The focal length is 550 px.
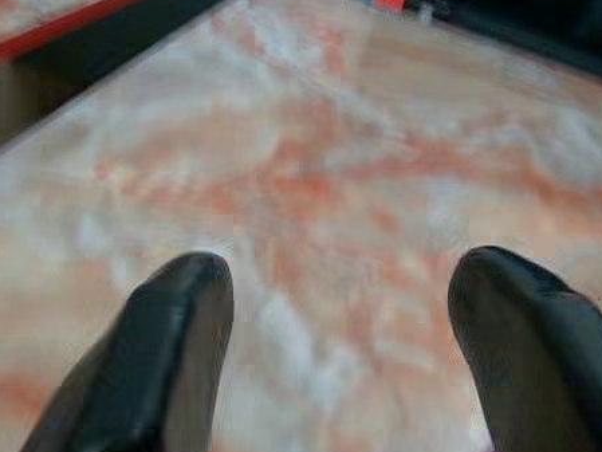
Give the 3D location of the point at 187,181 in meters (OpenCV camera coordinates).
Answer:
(-0.074, -0.029, 0.354)

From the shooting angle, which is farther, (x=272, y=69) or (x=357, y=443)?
(x=272, y=69)

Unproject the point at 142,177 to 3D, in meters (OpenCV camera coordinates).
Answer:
(-0.100, -0.030, 0.344)

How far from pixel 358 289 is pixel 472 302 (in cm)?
22.2

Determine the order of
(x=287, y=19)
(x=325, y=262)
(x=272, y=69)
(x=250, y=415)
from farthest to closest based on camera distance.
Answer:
(x=287, y=19), (x=272, y=69), (x=325, y=262), (x=250, y=415)

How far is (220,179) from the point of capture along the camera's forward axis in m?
0.36

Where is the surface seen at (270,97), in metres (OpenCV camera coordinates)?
(-0.027, -0.112, 0.476)

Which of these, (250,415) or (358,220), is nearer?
(250,415)

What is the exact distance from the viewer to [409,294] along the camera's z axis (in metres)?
0.32

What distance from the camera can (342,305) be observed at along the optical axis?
0.30 metres

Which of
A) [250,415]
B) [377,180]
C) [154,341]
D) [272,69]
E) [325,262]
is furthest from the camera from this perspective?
[272,69]

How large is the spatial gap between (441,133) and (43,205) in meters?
0.35

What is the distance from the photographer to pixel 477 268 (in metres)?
0.09

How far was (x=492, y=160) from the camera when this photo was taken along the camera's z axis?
0.49m

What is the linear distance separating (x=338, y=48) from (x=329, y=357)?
1.423 feet

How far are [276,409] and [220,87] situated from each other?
30.6 centimetres

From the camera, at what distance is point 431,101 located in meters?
0.56

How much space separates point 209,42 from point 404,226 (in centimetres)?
29.1

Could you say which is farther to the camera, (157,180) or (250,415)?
(157,180)

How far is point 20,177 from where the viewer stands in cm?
31.5

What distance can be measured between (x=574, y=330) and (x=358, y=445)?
0.620ft

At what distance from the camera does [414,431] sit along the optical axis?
0.25 metres

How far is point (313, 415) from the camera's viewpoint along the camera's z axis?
24.4 centimetres
